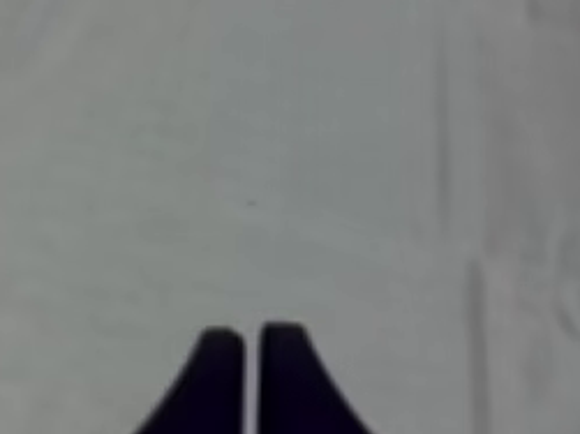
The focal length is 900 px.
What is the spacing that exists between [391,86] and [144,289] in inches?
6.47

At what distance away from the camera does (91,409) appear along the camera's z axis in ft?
0.911

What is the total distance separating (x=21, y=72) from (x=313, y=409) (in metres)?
0.309

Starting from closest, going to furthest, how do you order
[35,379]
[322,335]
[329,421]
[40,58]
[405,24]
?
1. [329,421]
2. [35,379]
3. [322,335]
4. [40,58]
5. [405,24]

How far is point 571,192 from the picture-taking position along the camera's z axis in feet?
1.302

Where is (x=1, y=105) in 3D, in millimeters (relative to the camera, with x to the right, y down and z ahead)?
(-118, -45, 352)

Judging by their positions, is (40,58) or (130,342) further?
(40,58)

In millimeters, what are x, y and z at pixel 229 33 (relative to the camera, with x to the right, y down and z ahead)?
(-28, -85, 409)

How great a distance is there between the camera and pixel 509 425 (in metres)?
0.311

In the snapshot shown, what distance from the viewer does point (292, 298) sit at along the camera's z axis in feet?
1.065

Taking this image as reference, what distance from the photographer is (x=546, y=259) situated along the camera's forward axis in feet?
1.203

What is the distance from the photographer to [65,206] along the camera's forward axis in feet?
1.077

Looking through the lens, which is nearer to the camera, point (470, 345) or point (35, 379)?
point (35, 379)

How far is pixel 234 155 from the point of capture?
1.186 feet

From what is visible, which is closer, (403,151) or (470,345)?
(470,345)

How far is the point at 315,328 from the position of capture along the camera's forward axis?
319mm

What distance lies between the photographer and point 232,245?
1.095 feet

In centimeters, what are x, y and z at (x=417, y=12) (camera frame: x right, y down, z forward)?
(6.6, -10.6, 45.4)

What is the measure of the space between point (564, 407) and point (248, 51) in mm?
208

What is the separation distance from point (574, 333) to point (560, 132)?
11.8 centimetres

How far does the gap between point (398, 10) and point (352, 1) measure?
0.98 inches

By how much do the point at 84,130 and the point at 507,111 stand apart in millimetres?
198

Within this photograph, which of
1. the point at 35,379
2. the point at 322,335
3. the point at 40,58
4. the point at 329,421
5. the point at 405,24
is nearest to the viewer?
the point at 329,421
